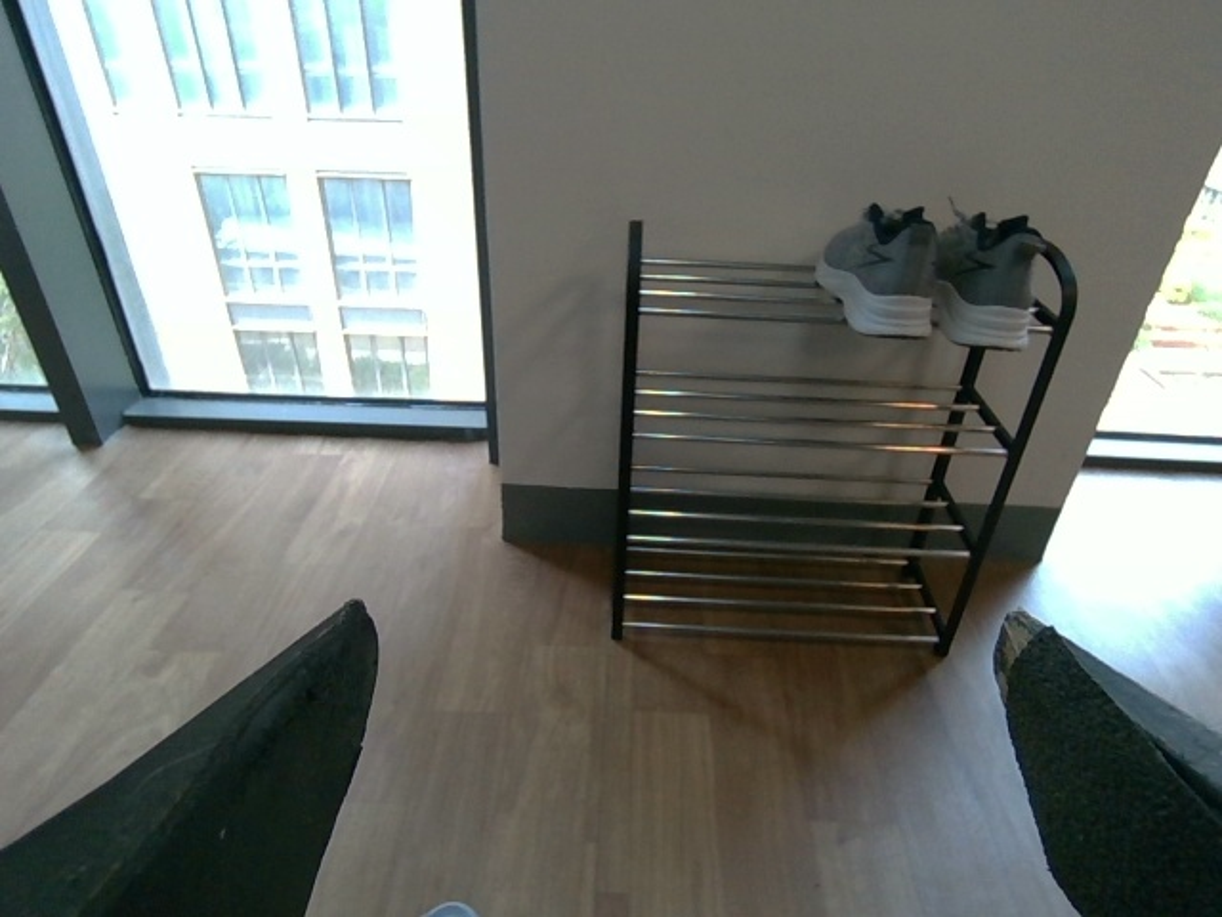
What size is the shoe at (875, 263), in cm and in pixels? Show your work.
Actual span ≈ 14.0 cm
Edge pixels: (871, 335), (879, 207)
Span in pixels = √((879 − 871)² + (335 − 207)²) = 128 px
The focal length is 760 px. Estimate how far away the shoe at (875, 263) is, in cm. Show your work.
Depth = focal length × actual span ÷ span in pixels = 760 × 14.0 ÷ 128 = 83.1 cm
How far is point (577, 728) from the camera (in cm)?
90.6
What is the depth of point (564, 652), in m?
1.006
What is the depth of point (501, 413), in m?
1.106
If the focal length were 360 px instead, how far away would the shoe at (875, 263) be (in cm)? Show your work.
Depth = focal length × actual span ÷ span in pixels = 360 × 14.0 ÷ 128 = 39.4 cm
